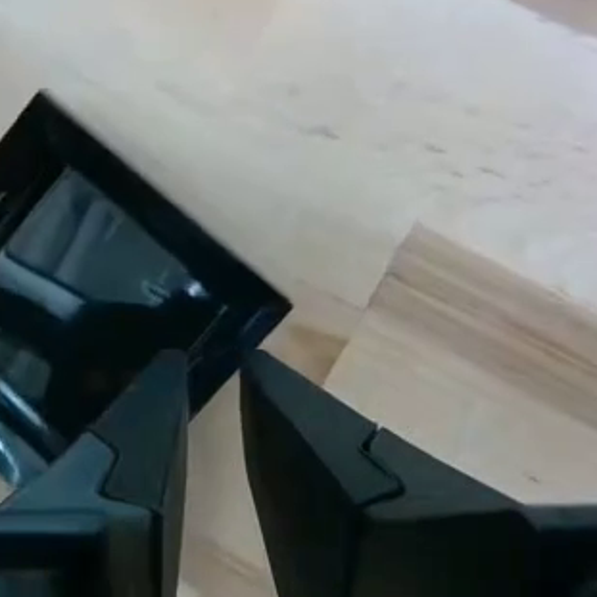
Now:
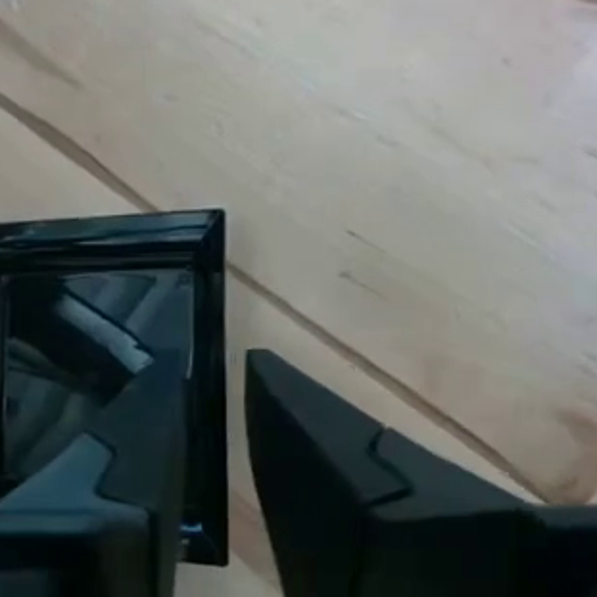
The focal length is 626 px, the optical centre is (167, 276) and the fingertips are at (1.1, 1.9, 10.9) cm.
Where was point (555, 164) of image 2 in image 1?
[262, 105]
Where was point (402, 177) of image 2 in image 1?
[139, 132]
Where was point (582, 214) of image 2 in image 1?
[288, 148]
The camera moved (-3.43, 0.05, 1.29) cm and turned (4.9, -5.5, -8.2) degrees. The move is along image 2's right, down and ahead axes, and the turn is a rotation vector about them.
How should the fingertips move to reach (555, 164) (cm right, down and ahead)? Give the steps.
Same point in image 1: (262, 105)
Lens distortion: small
Without the rotation = (262, 105) rotated by (-4.9, 5.5, 8.2) degrees = (342, 178)
Parallax in x = 342 - 555 = -213 px
Pixels from centre = 342 - 167 = 175 px
Depth = (focal length * move right - pixels from centre * move ahead) / parallax = (626 * (-3.43) - 175 * 1.29) / (-213) = (-2147.18 - 225.75) / (-213) = -2372.93 / (-213) = 11.1 cm
Right of the camera = (x - centre x) * depth / focal length = (555 - 167) * 11.1 / 626 = 6.9 cm
Down from the camera = (y - centre y) * depth / focal length = (164 - 276) * 11.1 / 626 = -2.0 cm
Offset = (right, down, depth) - fingertips = (6.9, -2.0, 11.1) - (1.1, 1.9, 10.9) = (5.8, -3.9, 0.2) cm
Between the fingers? no
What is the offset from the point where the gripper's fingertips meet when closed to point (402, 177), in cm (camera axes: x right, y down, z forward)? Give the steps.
Same point in image 1: (139, 132)
Lens distortion: small
Without the rotation = (139, 132) rotated by (-4.9, 5.5, 8.2) degrees = (216, 189)
Parallax in x = 216 - 402 = -186 px
Pixels from centre = 216 - 167 = 49 px
Depth = (focal length * move right - pixels from centre * move ahead) / parallax = (626 * (-3.43) - 49 * 1.29) / (-186) = (-2147.18 - 63.21) / (-186) = -2210.39 / (-186) = 11.9 cm
Right of the camera = (x - centre x) * depth / focal length = (402 - 167) * 11.9 / 626 = 4.5 cm
Down from the camera = (y - centre y) * depth / focal length = (177 - 276) * 11.9 / 626 = -1.9 cm
Offset = (right, down, depth) - fingertips = (4.5, -1.9, 11.9) - (1.1, 1.9, 10.9) = (3.4, -3.8, 1.0) cm
Between the fingers? no
